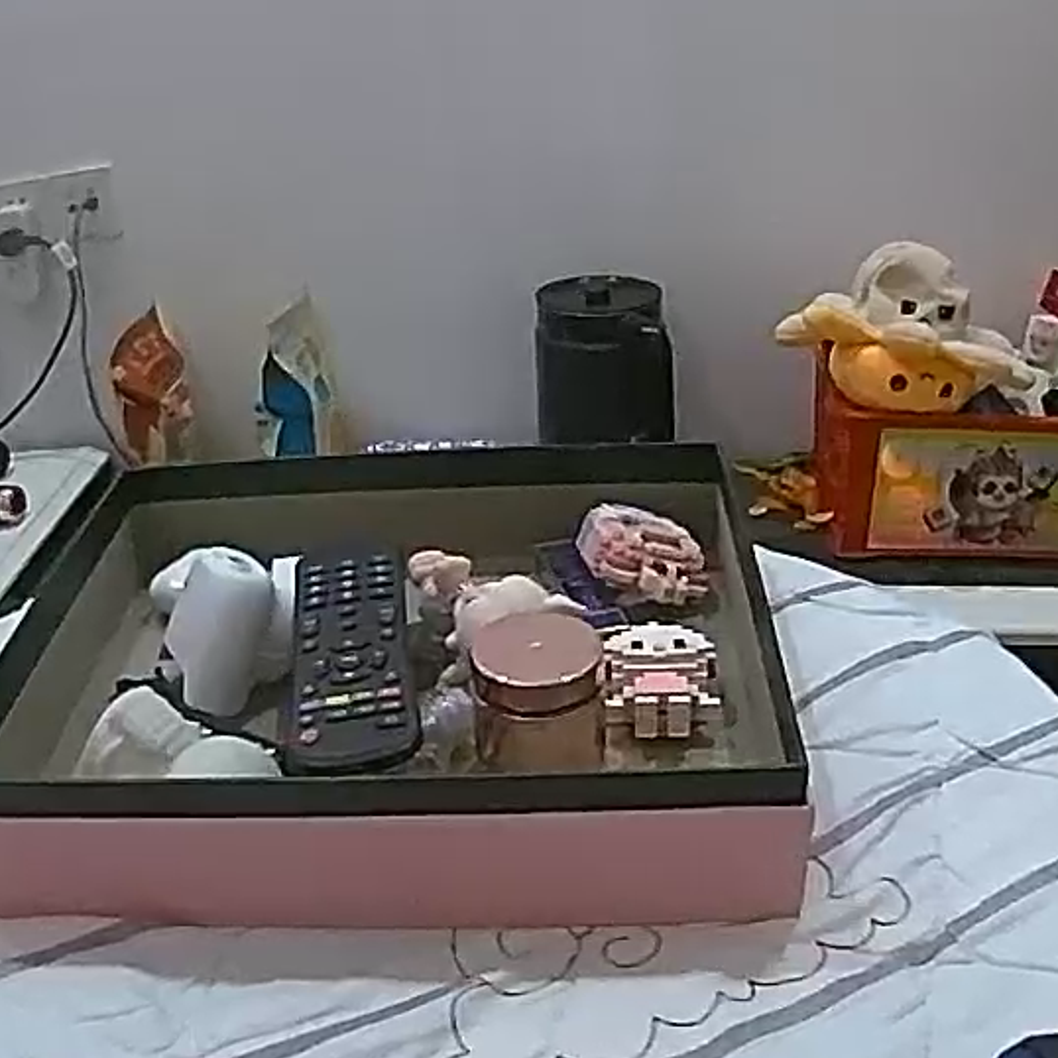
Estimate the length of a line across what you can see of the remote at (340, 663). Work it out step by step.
Real size ≈ 4.4 cm
Edge pixels: (292, 663), (413, 663)
Size in the image = 413 - 292 = 121 px
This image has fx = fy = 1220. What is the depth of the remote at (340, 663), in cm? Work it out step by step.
Depth = focal length · real size / size in the image = 1220 · 4.4 / 121 = 44.4 cm
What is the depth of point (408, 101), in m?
1.15
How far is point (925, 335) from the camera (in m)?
0.98
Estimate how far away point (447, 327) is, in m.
1.30
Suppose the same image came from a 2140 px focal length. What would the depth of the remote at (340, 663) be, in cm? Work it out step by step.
Depth = focal length · real size / size in the image = 2140 · 4.4 / 121 = 77.8 cm
